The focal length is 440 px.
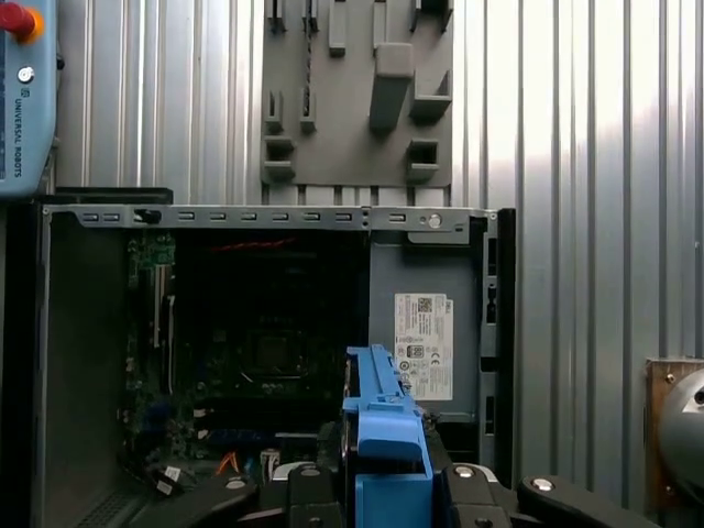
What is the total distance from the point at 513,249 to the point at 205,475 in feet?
1.201

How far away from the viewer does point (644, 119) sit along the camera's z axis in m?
0.471

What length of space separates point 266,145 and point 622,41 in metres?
0.405

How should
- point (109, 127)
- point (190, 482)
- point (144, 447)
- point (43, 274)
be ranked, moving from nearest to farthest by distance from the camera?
point (43, 274) → point (190, 482) → point (144, 447) → point (109, 127)

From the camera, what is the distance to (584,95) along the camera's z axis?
0.472 metres

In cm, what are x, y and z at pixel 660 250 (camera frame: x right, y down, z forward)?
(33.6, -2.0, 46.8)

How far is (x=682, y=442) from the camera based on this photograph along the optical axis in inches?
16.81

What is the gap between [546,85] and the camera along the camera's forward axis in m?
0.473

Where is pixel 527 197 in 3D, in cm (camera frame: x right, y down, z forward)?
(19.0, -7.8, 47.0)

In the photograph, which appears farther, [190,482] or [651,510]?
[651,510]

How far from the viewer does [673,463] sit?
17.24 inches

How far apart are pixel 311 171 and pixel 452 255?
0.696 feet

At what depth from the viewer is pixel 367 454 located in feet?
0.396

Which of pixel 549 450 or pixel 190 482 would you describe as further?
pixel 549 450

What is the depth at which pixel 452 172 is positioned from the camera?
1.546ft

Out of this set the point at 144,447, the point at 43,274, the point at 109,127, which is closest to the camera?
the point at 43,274

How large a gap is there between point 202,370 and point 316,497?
0.386 metres

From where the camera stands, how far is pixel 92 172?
475 mm

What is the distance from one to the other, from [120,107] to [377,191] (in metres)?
0.299

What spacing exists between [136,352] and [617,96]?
1.926 feet

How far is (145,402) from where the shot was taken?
454 mm

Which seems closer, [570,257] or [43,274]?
[43,274]

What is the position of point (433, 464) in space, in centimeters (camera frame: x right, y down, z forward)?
(2.4, 5.7, 12.7)
